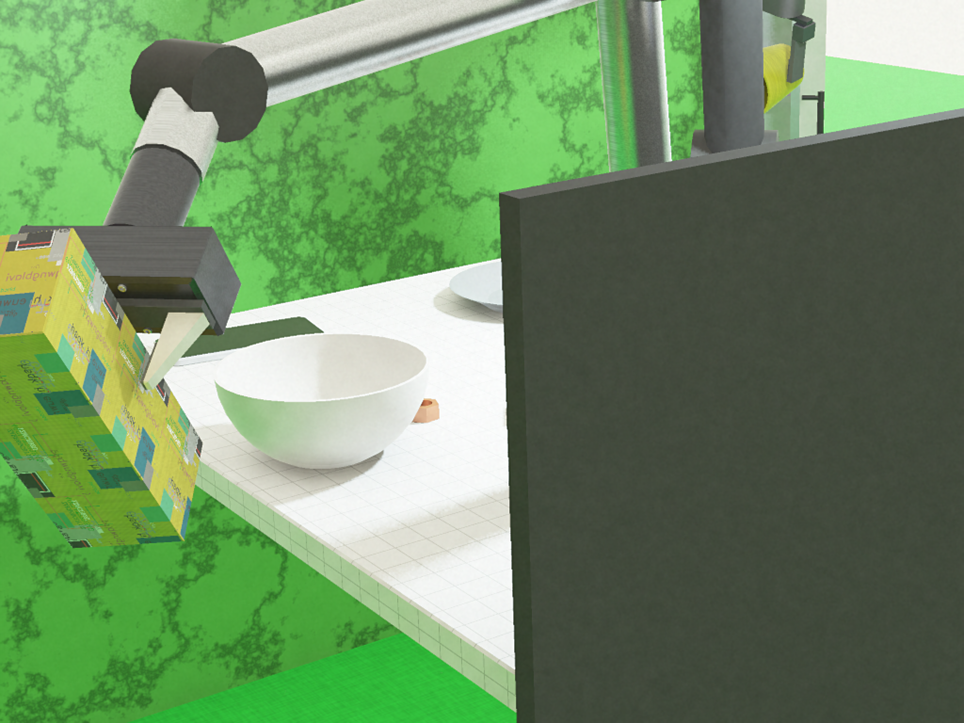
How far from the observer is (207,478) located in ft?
4.706

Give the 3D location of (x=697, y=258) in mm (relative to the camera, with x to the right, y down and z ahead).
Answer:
(126, -61, 1026)

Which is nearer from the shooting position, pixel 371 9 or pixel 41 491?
pixel 41 491

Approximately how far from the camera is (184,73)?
3.595ft

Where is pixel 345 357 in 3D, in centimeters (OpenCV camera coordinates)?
(-11.7, -0.4, 150.2)

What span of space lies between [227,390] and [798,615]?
48.5 centimetres

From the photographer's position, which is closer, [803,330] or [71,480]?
[71,480]

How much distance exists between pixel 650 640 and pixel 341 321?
0.786m

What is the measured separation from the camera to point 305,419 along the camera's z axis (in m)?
1.343

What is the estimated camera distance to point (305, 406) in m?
1.338

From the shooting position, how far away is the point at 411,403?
1387 millimetres

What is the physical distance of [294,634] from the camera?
2362mm

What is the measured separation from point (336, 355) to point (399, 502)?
0.211 m

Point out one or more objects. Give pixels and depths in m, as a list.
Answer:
- box (87,402): 0.933 m
- bowl (322,377): 1.502 m

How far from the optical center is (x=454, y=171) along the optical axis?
7.623 feet

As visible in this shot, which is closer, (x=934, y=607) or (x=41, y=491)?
(x=41, y=491)

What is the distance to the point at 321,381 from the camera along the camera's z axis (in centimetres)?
150.2

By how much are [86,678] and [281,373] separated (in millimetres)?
874
